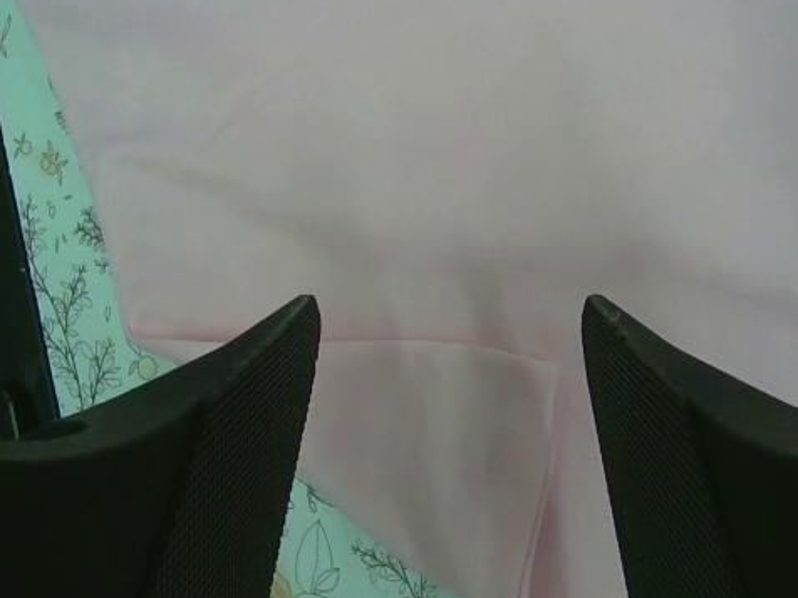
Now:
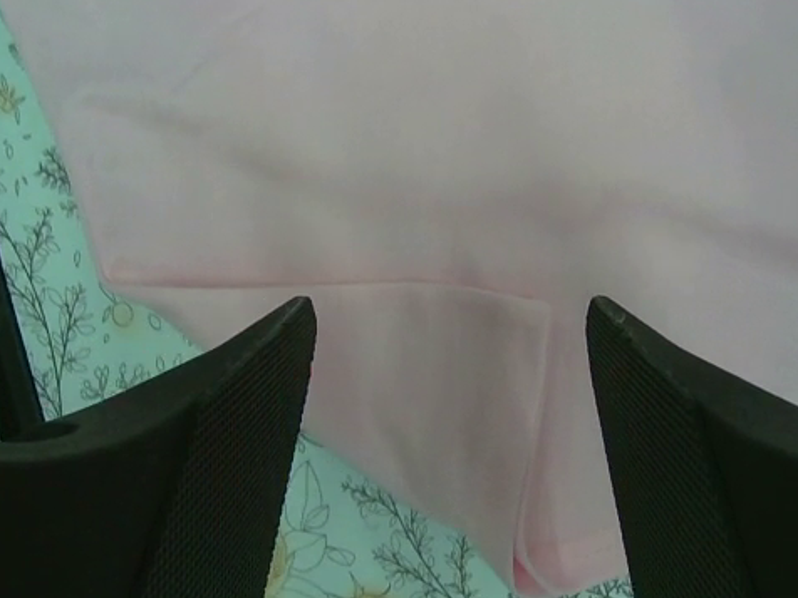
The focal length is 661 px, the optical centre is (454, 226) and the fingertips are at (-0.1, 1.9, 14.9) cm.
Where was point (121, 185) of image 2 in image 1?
[149, 242]
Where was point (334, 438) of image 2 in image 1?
[344, 498]
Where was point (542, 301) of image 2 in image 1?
[553, 362]
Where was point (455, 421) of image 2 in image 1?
[464, 484]
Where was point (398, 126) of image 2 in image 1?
[414, 184]
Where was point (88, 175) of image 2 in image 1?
[119, 232]
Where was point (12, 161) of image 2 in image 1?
[54, 220]
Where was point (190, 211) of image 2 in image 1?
[212, 268]
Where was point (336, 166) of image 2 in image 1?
[353, 223]
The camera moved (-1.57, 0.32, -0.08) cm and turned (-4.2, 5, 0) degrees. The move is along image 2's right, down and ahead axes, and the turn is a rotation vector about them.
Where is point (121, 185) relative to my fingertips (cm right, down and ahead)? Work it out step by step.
In image 1: (149, 242)
Lens distortion: small
With the camera's turn undone = (149, 242) rotated by (4.2, -5, 0) degrees = (76, 193)
Shift in x = 76 - 121 = -45 px
Pixels from centre = 76 - 454 = -378 px
Depth = (focal length · move right - pixels from centre · move ahead) / shift = (661 · (-1.57) - (-378) · (-0.08)) / (-45) = (-1037.77 - 30.24) / (-45) = -1068.01 / (-45) = 23.7 cm
Right of the camera = (x - centre x) · depth / focal length = (121 - 454) · 23.7 / 661 = -11.9 cm
Down from the camera = (y - centre y) · depth / focal length = (185 - 226) · 23.7 / 661 = -1.5 cm
Offset = (right, down, depth) - fingertips = (-11.9, -1.5, 23.7) - (-0.1, 1.9, 14.9) = (-11.8, -3.4, 8.8) cm
Between the fingers? no
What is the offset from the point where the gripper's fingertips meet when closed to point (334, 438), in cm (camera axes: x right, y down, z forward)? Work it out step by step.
In image 1: (344, 498)
Lens distortion: small
With the camera's turn undone = (344, 498) rotated by (4.2, -5, 0) degrees = (288, 447)
Shift in x = 288 - 334 = -46 px
Pixels from centre = 288 - 454 = -166 px
Depth = (focal length · move right - pixels from centre · move ahead) / shift = (661 · (-1.57) - (-166) · (-0.08)) / (-46) = (-1037.77 - 13.28) / (-46) = -1051.05 / (-46) = 22.8 cm
Right of the camera = (x - centre x) · depth / focal length = (334 - 454) · 22.8 / 661 = -4.1 cm
Down from the camera = (y - centre y) · depth / focal length = (438 - 226) · 22.8 / 661 = 7.3 cm
Offset = (right, down, depth) - fingertips = (-4.1, 7.3, 22.8) - (-0.1, 1.9, 14.9) = (-4.0, 5.4, 7.9) cm
Between the fingers? no
